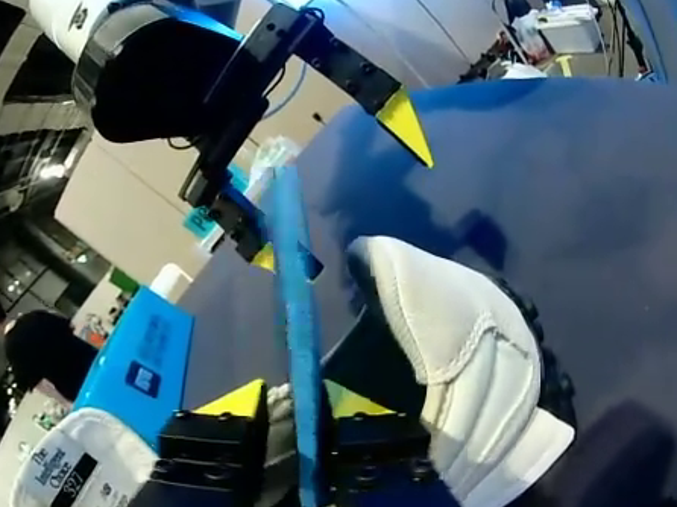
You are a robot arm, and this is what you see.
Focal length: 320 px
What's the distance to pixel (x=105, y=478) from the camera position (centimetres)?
8.8 centimetres
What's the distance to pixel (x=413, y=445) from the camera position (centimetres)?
7.2 centimetres
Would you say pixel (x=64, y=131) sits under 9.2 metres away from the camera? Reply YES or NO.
YES
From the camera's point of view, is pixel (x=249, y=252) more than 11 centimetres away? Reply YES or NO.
YES
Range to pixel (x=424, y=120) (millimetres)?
419 millimetres
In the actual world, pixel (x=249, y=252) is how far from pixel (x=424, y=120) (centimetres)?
35.4 centimetres
